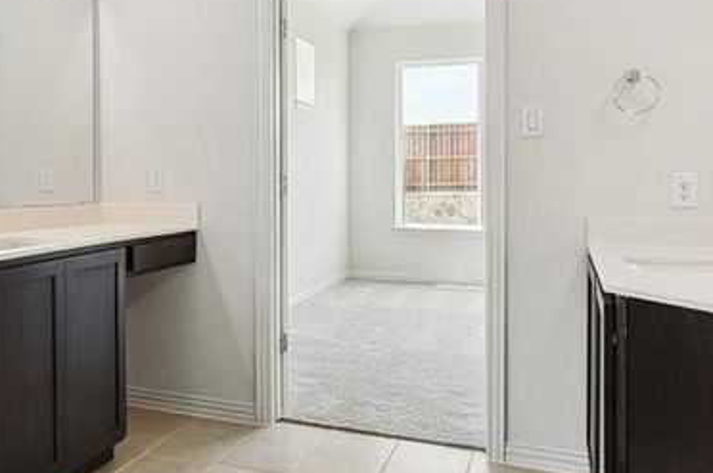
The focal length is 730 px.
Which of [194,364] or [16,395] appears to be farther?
[194,364]

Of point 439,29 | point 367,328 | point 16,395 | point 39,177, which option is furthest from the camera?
point 439,29

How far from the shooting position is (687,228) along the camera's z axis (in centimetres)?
279

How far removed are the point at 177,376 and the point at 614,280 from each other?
2.13 m

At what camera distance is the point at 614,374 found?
191cm

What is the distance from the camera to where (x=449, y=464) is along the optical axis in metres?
2.98

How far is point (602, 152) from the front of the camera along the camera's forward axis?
2848 mm

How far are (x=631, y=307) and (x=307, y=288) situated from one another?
4710 millimetres

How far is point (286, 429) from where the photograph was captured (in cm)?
324

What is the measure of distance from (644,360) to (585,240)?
1.18m

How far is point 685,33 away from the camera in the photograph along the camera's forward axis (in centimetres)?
275

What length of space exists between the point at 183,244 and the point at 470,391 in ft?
5.37

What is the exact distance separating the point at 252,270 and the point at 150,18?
127 centimetres

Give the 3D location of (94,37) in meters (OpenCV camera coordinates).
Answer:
(-1.28, -0.97, 3.30)

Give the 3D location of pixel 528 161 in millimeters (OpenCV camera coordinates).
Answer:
(603, -293, 2910)

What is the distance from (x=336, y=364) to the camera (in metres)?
4.27

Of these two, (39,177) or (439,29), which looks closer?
(39,177)

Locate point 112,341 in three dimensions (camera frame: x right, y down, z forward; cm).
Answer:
(-93, 39, 264)

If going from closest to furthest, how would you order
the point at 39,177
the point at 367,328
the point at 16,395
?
1. the point at 16,395
2. the point at 39,177
3. the point at 367,328

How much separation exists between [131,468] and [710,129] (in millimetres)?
2377

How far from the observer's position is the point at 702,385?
165cm

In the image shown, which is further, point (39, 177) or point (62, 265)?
point (39, 177)

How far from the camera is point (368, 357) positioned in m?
4.46
